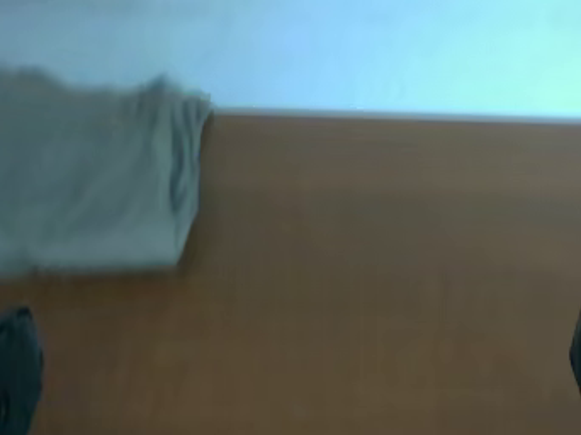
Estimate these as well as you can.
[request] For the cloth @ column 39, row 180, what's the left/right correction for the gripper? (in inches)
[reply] 9.0 in to the left
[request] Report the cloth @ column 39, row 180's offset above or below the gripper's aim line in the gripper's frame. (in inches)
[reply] 6.5 in down
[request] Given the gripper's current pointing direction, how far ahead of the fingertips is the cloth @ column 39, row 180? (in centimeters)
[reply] about 32.9 cm
